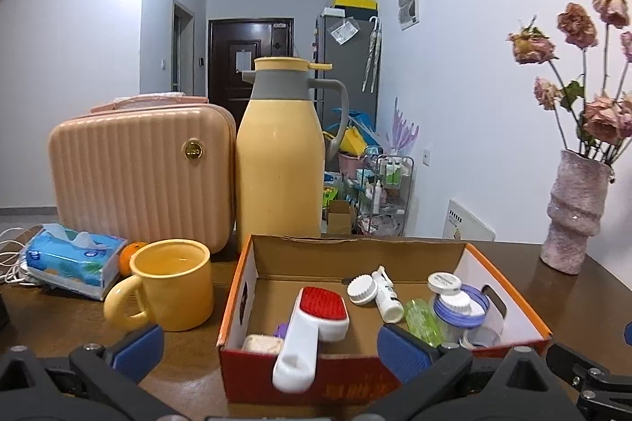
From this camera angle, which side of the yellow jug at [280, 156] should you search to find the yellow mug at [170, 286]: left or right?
left
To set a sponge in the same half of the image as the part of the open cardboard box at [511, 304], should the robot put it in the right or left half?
right
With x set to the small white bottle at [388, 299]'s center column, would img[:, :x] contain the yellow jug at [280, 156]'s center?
yes
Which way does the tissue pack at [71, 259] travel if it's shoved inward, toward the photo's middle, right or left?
right
